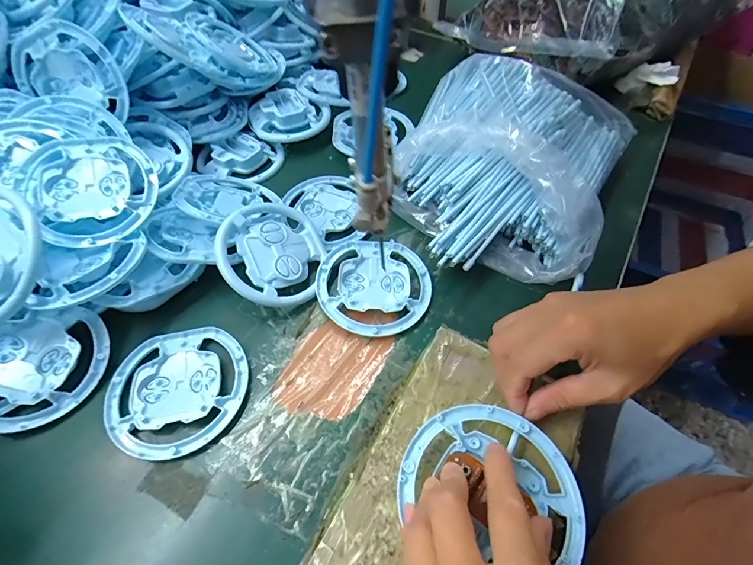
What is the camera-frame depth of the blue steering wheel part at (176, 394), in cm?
29.4
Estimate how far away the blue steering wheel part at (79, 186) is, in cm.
31.8
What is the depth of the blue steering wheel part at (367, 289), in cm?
35.0
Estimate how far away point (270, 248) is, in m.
0.338
